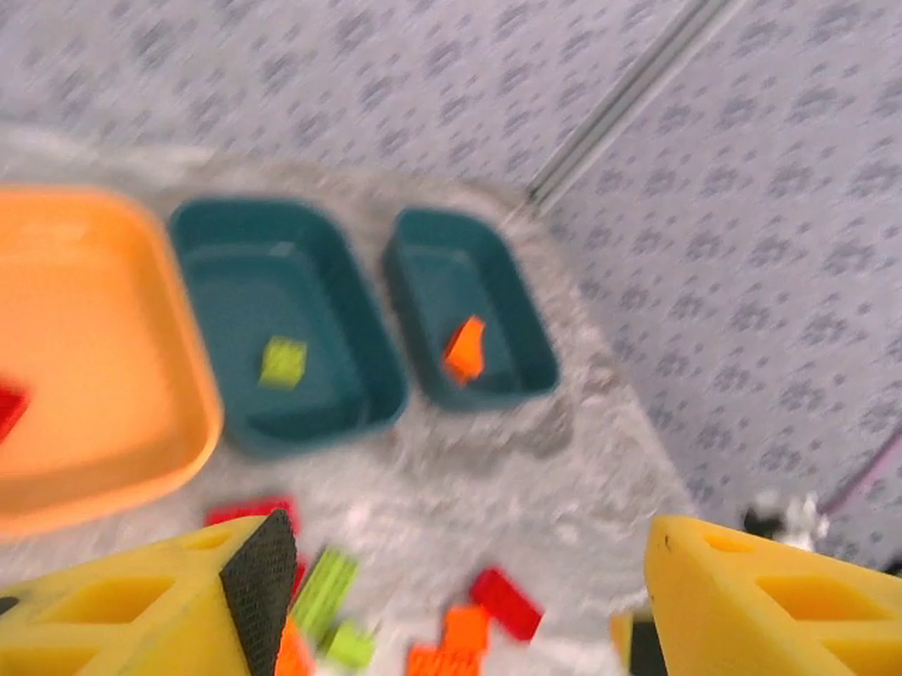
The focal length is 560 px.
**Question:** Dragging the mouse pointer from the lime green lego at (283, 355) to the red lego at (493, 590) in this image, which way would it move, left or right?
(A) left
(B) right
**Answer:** (B) right

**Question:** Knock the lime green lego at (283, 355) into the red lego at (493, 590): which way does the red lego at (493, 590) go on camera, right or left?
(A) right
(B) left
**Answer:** (A) right

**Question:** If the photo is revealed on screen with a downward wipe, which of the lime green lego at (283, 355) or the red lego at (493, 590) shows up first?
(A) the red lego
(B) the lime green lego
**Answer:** (B) the lime green lego

